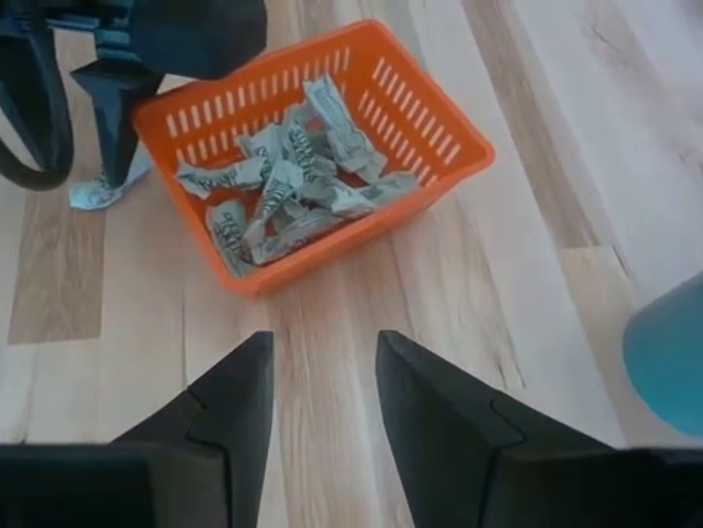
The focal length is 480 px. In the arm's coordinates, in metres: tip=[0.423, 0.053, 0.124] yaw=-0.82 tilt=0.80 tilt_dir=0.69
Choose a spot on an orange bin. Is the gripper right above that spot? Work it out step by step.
Orange bin: pixel (189, 123)
Going straight down, the gripper lands at: (287, 424)
Offset right in the image ≈ -0.056 m
Offset up in the image ≈ 0.151 m
Image right, in the arm's axes = (cos(yaw), sin(yaw)) = (cos(-0.82), sin(-0.82)) = (0.682, -0.731)
Image up, in the arm's axes = (-sin(yaw), cos(yaw)) = (0.731, 0.682)
Move = offset right × image right + offset up × image up = -0.056 × (0.682, -0.731) + 0.151 × (0.731, 0.682) = (0.072, 0.144) m
New position = tip + move = (0.423, 0.053) + (0.072, 0.144) = (0.495, 0.197) m
Length of the move = √(0.072² + 0.144²) = 0.161 m
Lined up (within 0.02 m)? 0.161 ≥ 0.02, so no
